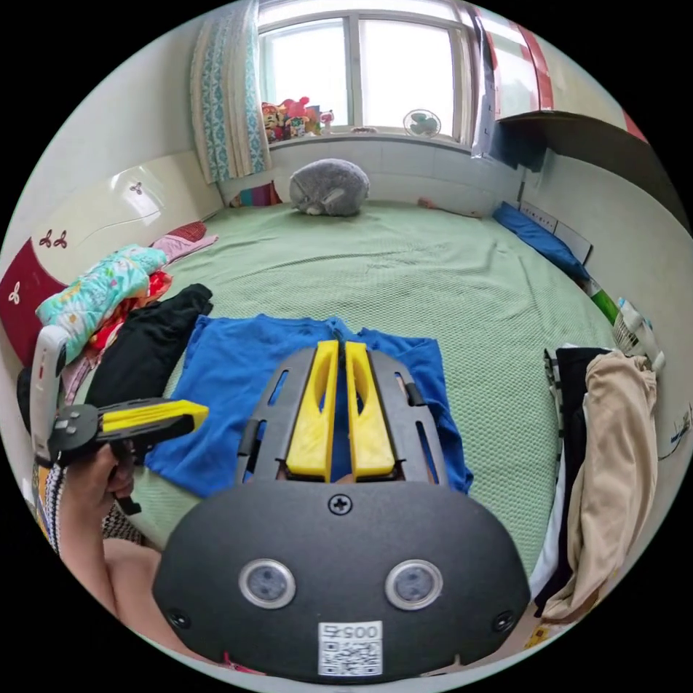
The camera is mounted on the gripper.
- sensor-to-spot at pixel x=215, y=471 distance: 18.1 cm
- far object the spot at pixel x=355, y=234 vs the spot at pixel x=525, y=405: the spot at pixel x=355, y=234
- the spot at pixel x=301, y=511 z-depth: 4.2 cm
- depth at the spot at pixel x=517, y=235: 69.2 cm
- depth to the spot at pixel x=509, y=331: 28.1 cm
